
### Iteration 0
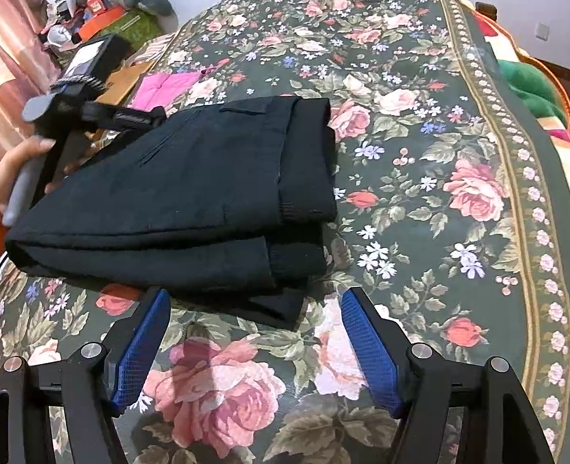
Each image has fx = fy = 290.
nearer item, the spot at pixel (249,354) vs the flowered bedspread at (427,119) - The spot at pixel (249,354)
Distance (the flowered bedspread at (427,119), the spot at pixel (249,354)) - 0.262 meters
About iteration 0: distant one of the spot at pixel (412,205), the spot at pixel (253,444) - The spot at pixel (412,205)

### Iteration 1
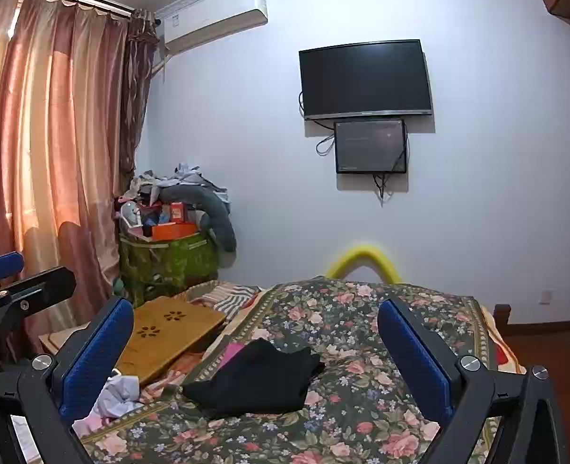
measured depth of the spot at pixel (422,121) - 1.391 meters
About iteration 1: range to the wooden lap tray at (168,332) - 0.856 meters
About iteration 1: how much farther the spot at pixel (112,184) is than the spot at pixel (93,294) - 0.282 meters
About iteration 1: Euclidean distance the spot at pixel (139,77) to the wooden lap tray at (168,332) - 1.994 meters
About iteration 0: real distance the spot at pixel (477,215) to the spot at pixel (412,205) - 0.050 meters
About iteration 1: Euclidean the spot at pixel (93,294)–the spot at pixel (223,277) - 0.939 meters
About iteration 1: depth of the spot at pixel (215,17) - 1.581 meters
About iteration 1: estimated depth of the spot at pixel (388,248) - 1.607 meters
